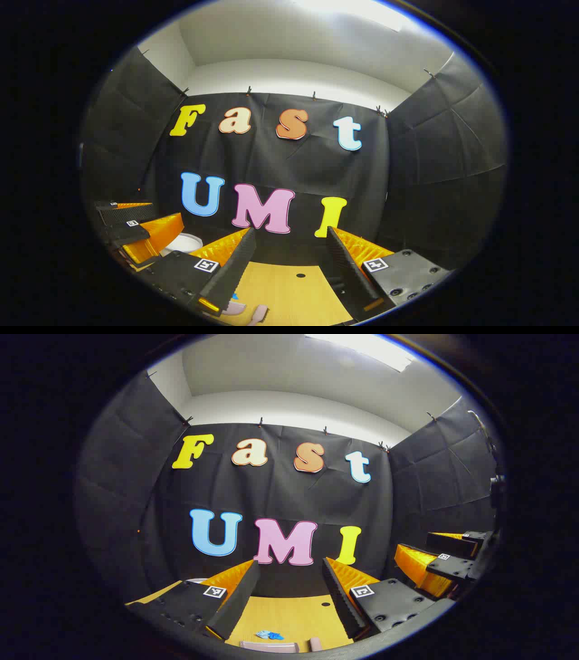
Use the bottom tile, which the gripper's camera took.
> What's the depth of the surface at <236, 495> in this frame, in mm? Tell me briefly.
Along the camera's viewing axis, the surface at <236, 495> is 593 millimeters out.
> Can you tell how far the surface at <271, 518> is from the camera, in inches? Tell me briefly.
Measured from the camera, the surface at <271, 518> is 24 inches away.
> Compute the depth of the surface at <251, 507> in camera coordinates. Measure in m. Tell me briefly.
The camera sees the surface at <251, 507> at a depth of 0.59 meters.
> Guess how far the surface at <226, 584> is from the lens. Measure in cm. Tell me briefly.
The surface at <226, 584> is at a depth of 8 centimeters.
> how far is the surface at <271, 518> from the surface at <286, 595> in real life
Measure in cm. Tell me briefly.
The 3D distance between the surface at <286, 595> and the surface at <271, 518> comes to 43 centimeters.
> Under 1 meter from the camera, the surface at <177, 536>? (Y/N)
Y
